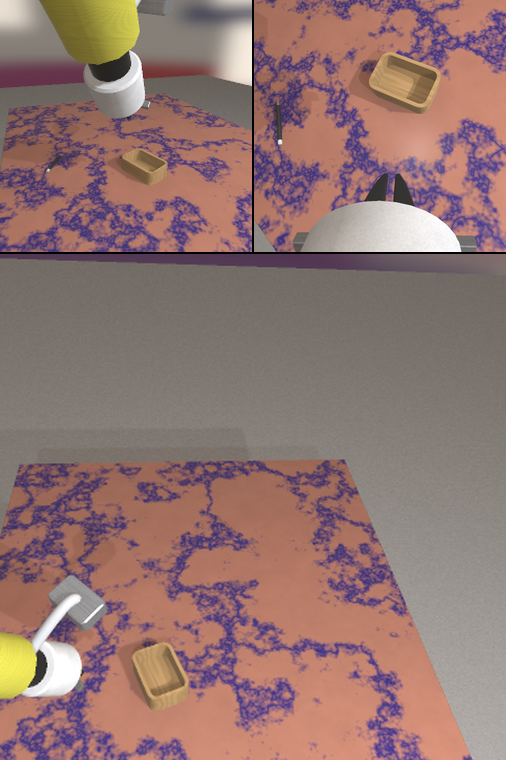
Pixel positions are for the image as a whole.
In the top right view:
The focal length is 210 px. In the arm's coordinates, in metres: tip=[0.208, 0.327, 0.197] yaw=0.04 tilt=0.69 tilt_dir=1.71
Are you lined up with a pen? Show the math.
Pen: pixel (279, 124)
Going straight down, the gripper lands at: (410, 177)
Gap right in the picture ≈ -0.244 m
Gap up in the picture ≈ 0.095 m
Picture right, in the arm's axes = (cos(yaw), sin(yaw)) = (cos(0.04), sin(0.04)) = (0.999, 0.040)
Picture up, in the arm's axes = (-sin(yaw), cos(yaw)) = (-0.040, 0.999)
Move = gap right · picture right + gap up · picture up = -0.244 · (0.999, 0.040) + 0.095 · (-0.040, 0.999) = (-0.248, 0.085) m
New position = tip + move = (0.208, 0.327) + (-0.248, 0.085) = (-0.040, 0.412) m
Distance to move = √((-0.248)² + 0.085²) = 0.262 m
Lined up (within 0.02 m)? 0.262 ≥ 0.02, so no
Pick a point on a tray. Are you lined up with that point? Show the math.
Tray: pixel (405, 82)
Going straight down, the gripper lands at: (410, 177)
Gap right in the picture ≈ -0.009 m
Gap up in the picture ≈ 0.171 m
Picture right, in the arm's axes = (cos(yaw), sin(yaw)) = (cos(0.04), sin(0.04)) = (0.999, 0.040)
Picture up, in the arm's axes = (-sin(yaw), cos(yaw)) = (-0.040, 0.999)
Move = gap right · picture right + gap up · picture up = -0.009 · (0.999, 0.040) + 0.171 · (-0.040, 0.999) = (-0.016, 0.170) m
New position = tip + move = (0.208, 0.327) + (-0.016, 0.170) = (0.192, 0.497) m
Distance to move = √((-0.016)² + 0.170²) = 0.171 m
Lined up (within 0.02 m)? 0.171 ≥ 0.02, so no
